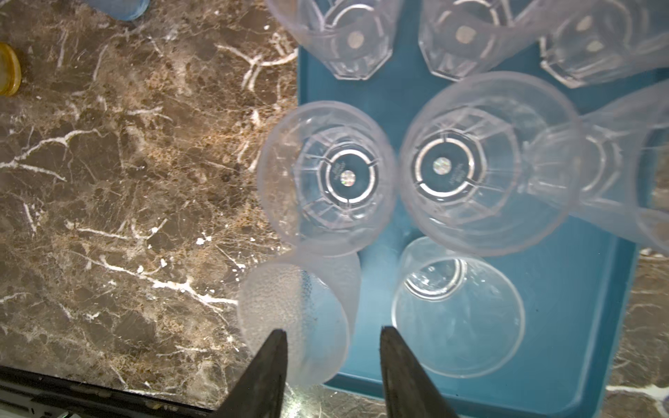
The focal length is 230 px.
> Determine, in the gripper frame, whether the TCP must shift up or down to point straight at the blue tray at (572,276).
Go down.
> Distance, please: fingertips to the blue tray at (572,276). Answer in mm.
It's 224 millimetres.
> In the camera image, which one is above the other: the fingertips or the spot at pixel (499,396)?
The fingertips appear above the spot at pixel (499,396) in the camera image.
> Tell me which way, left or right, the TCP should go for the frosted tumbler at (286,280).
I'm going with left.
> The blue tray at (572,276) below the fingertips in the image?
No.
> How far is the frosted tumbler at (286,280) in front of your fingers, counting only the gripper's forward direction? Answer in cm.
4.6 centimetres in the pointing direction.
